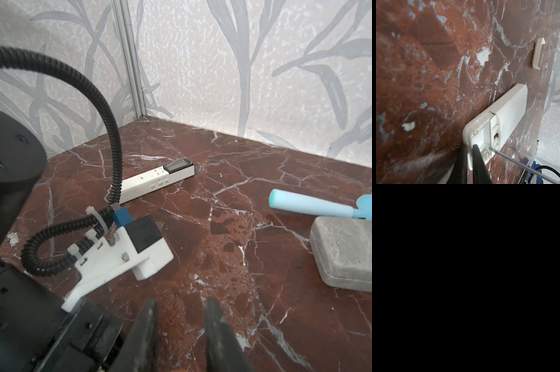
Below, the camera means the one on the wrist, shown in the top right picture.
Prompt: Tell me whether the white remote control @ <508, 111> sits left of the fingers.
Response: No

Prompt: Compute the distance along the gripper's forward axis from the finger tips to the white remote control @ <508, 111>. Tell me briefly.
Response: Still 40mm.

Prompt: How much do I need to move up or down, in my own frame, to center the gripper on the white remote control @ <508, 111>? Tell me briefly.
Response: Go 11mm up.

